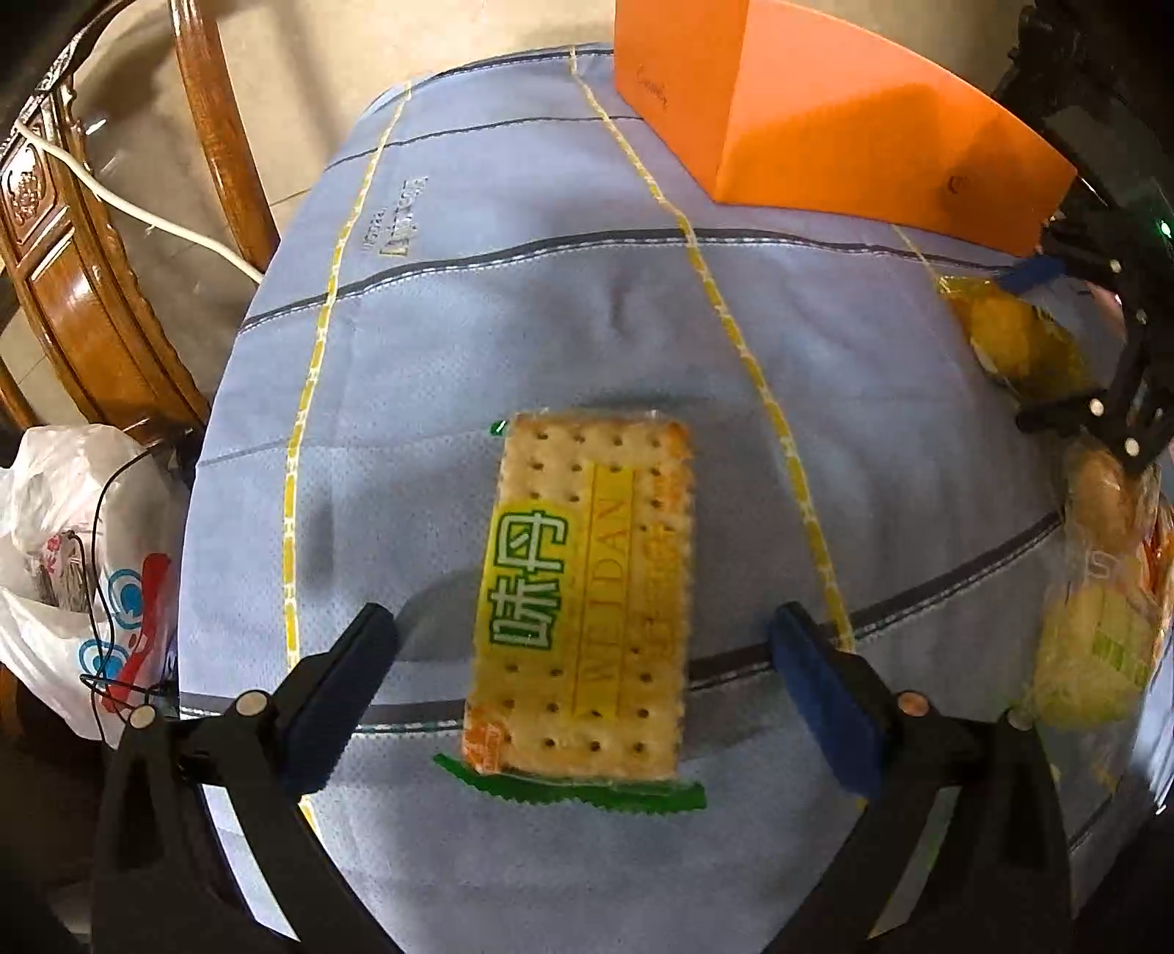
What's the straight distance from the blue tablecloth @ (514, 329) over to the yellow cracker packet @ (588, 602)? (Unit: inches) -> approx 4 inches
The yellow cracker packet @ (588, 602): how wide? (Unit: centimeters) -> That'd be about 5 centimeters.
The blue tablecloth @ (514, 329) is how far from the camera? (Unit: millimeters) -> Depth: 159 millimeters.
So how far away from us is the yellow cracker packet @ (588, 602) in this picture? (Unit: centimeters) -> That's 11 centimeters.
